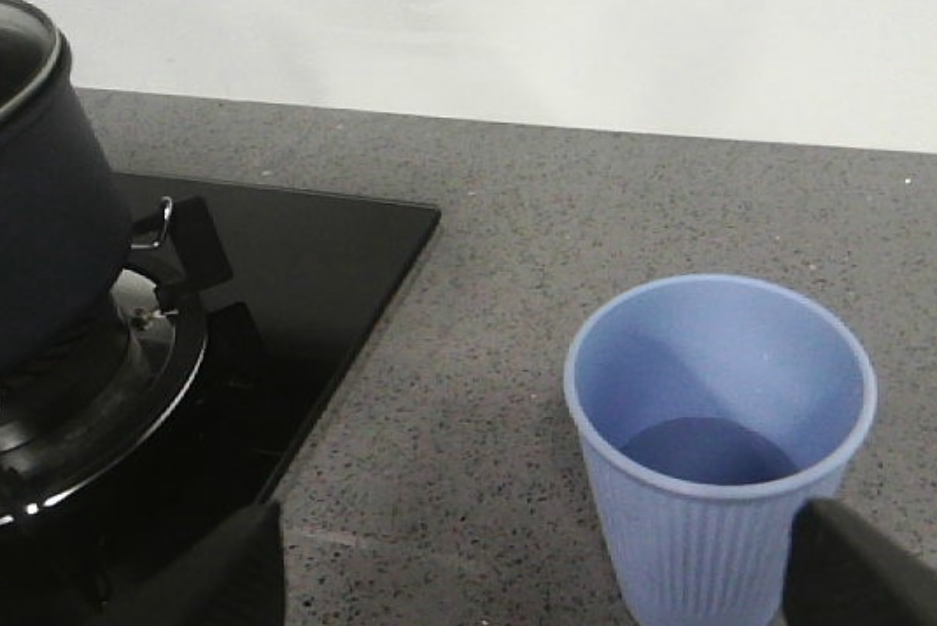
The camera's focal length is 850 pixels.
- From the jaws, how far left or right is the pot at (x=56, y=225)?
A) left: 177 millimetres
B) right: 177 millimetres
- A)
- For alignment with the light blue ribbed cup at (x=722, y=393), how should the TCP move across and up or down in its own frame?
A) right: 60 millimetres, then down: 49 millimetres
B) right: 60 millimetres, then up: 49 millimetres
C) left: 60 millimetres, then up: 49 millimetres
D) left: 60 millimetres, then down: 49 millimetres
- A)
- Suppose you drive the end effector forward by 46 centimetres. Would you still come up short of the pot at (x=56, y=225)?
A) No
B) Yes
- A)
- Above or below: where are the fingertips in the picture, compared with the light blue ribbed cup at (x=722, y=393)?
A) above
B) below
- B)
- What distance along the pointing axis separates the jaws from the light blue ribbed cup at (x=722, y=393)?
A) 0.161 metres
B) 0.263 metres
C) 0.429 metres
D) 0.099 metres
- A)
